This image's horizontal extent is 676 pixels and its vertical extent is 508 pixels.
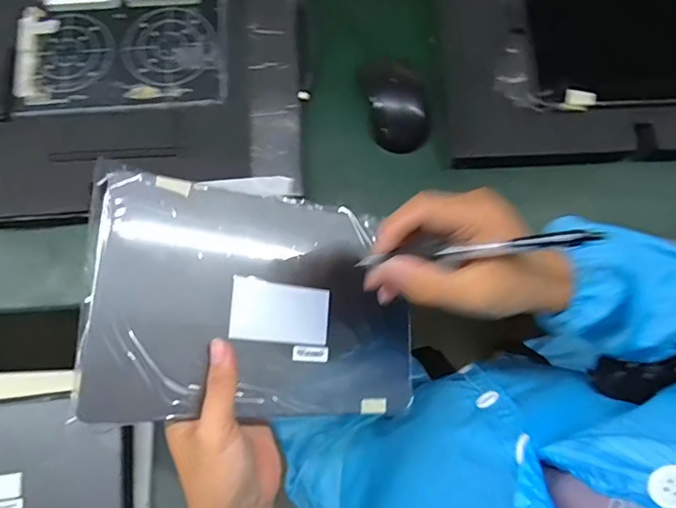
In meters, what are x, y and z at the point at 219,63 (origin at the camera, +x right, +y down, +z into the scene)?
(-0.122, -0.195, 0.483)

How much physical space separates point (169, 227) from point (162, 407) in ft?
0.407

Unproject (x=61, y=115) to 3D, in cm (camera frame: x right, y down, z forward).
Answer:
(-27.1, -13.6, 46.3)

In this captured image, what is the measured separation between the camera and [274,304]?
19.49 inches

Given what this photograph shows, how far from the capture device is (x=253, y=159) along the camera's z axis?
463 millimetres

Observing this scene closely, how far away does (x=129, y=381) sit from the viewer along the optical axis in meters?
0.310

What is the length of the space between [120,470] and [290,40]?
488mm

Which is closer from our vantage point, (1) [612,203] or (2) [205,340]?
(2) [205,340]

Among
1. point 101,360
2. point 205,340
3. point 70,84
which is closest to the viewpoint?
point 101,360

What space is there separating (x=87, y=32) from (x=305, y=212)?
31.3 cm

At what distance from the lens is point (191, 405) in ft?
1.070

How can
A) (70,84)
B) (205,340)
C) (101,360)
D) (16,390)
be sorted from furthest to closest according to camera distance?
(16,390) > (70,84) > (205,340) > (101,360)

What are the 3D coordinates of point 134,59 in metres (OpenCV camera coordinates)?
(-0.208, -0.199, 0.483)

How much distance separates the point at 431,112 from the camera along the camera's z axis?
19.79 inches

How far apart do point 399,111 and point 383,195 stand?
0.088m

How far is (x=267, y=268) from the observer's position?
368 mm

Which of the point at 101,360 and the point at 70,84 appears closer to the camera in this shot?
the point at 101,360

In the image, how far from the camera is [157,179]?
0.341 meters

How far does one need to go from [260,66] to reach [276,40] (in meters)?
0.036

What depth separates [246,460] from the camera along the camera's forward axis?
1.032 feet

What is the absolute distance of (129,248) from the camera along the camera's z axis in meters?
0.320

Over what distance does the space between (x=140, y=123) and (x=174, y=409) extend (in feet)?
0.948
